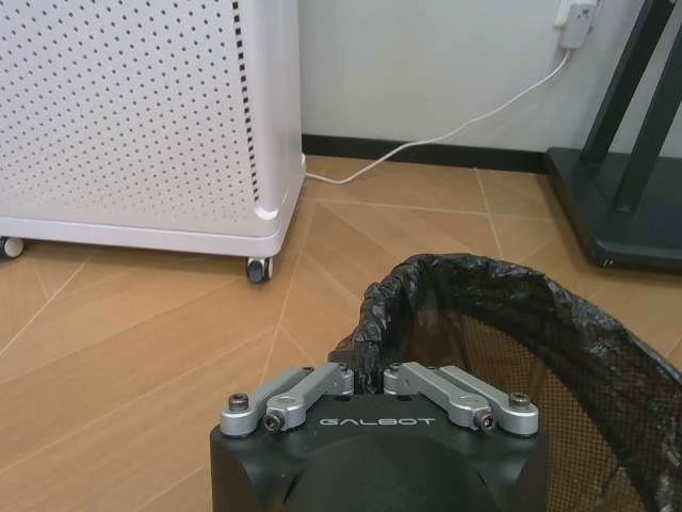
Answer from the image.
### what's the real distance pixel (407, 60) to pixel (281, 69)
Report lengths in mm.
479 millimetres

### camera to pixel (320, 32) distance pls
Report lengths in mm.
983 millimetres

### Is it pixel (313, 108) or pixel (281, 69) that's farther from the camera?
pixel (313, 108)

### what depth is pixel (407, 60) at
Report lengths in mm.
999 millimetres

### Which is nearer in depth, pixel (99, 336) or pixel (145, 420)?
pixel (145, 420)

### Range to pixel (130, 494) (mm)?
478 millimetres

